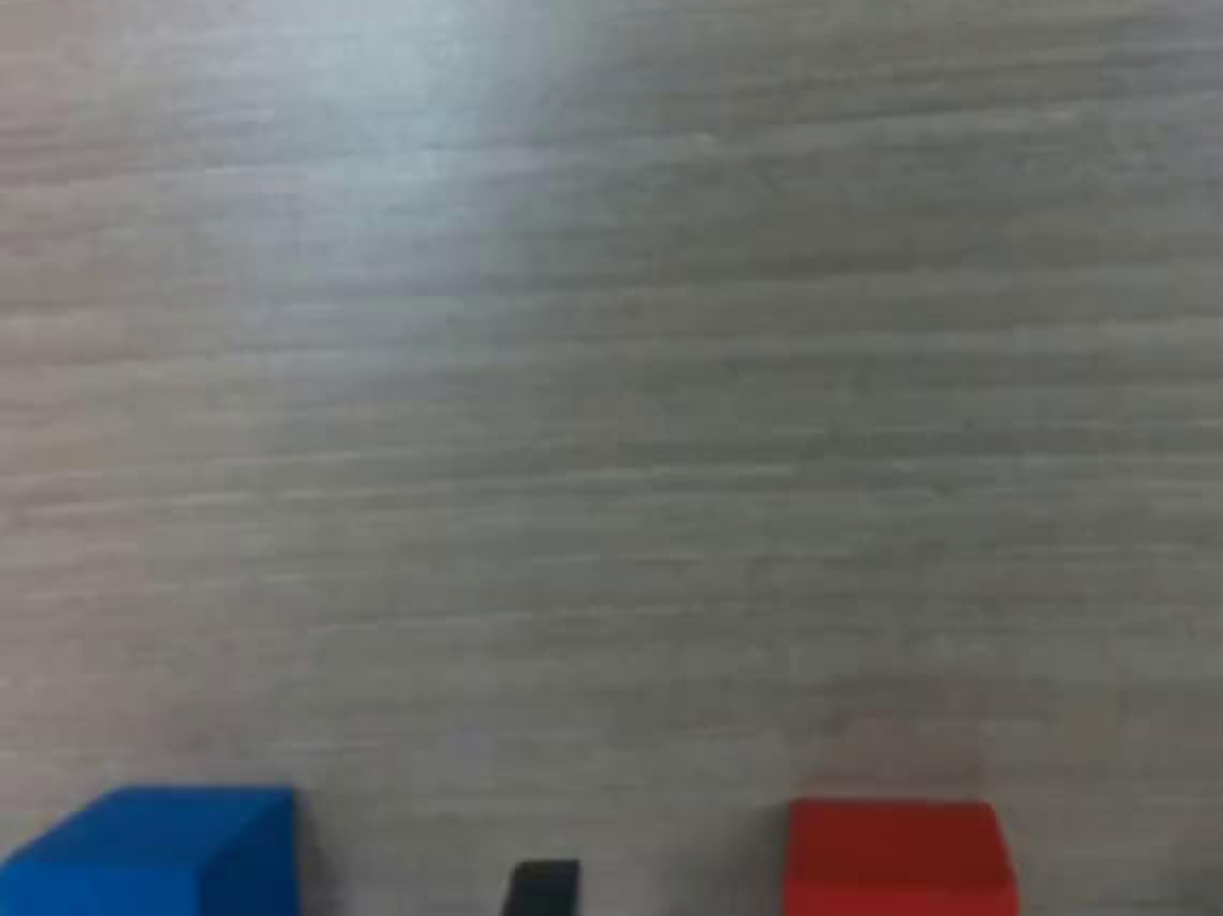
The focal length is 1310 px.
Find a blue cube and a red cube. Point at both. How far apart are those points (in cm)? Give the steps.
Blue cube: at (159, 867), depth ≈ 15.2 cm
Red cube: at (885, 874), depth ≈ 14.6 cm
Difference across the image ≈ 8.2 cm
Depth difference = 15.2 - 14.6 = 0.6 cm
Distance = sqrt(difference across the image^2 + depth difference^2) = sqrt(8.2^2 + 0.6^2) = 8.2 cm
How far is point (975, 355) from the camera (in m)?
0.163
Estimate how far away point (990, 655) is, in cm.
16.6
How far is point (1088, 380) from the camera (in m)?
0.162
